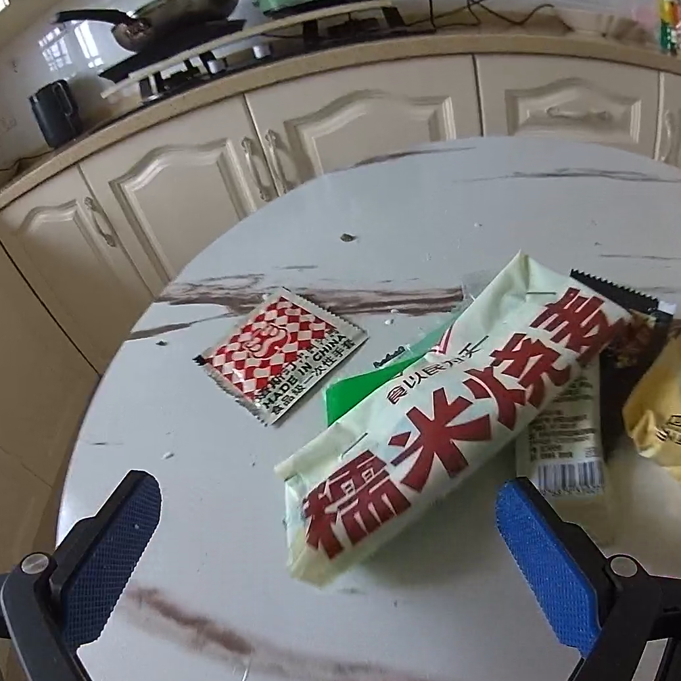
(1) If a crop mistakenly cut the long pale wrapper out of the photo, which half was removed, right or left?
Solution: Right.
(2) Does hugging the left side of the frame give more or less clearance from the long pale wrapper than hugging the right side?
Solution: More.
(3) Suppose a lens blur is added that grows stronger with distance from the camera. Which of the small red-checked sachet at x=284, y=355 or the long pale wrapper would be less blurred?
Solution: The long pale wrapper.
